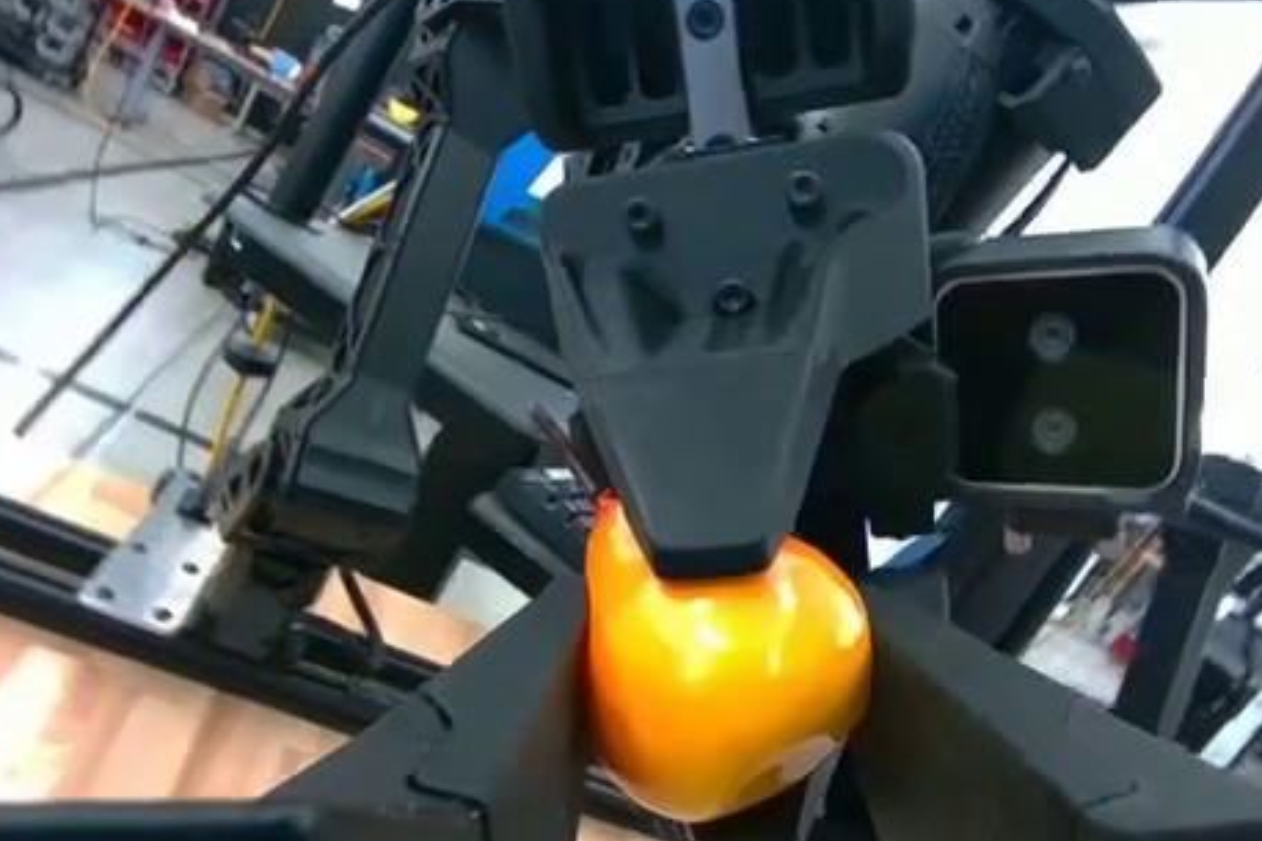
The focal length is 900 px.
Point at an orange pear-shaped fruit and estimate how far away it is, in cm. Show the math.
Position in the image: (728, 660)
Edge pixels: (588, 646), (862, 707)
Apparent size = √((862 − 588)² + (707 − 646)²) = 281 px
Physical size ≈ 2.8 cm
Depth = focal length × physical size / apparent size = 900 × 2.8 / 281 = 9.0 cm
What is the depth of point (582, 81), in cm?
14.9
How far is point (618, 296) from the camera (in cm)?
12.7
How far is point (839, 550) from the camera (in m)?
0.17
